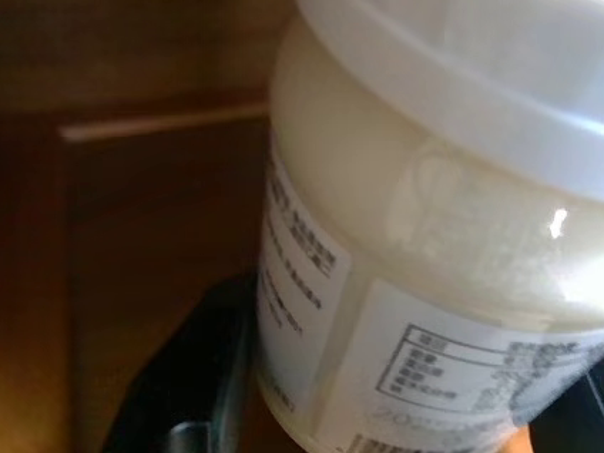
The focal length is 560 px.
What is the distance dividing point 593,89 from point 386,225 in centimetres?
2.2

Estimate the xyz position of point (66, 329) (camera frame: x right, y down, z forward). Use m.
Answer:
(-0.053, 0.024, 0.131)

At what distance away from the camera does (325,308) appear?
0.067m

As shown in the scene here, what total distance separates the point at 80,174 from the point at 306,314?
4.88 inches

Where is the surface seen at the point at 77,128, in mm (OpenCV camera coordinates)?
(-70, -30, 184)

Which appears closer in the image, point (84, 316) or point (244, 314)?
point (244, 314)

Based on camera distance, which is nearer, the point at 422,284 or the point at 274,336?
the point at 422,284

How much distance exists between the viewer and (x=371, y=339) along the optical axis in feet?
0.214

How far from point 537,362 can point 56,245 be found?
0.410 ft

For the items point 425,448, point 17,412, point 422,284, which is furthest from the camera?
point 17,412

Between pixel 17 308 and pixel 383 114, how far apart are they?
0.112 meters

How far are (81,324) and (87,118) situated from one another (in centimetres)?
7.7

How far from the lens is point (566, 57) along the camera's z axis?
4.4 cm

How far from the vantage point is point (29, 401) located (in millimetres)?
118

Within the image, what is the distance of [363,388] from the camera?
7.1cm

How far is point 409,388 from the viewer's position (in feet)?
0.223

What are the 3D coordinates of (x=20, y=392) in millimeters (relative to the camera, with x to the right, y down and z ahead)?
(-58, 34, 119)

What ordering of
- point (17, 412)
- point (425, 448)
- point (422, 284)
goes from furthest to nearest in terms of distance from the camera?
1. point (17, 412)
2. point (425, 448)
3. point (422, 284)

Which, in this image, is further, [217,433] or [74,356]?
[74,356]

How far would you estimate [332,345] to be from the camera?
6.9 cm

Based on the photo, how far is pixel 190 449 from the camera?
7.1 cm

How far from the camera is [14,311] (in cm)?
13.3
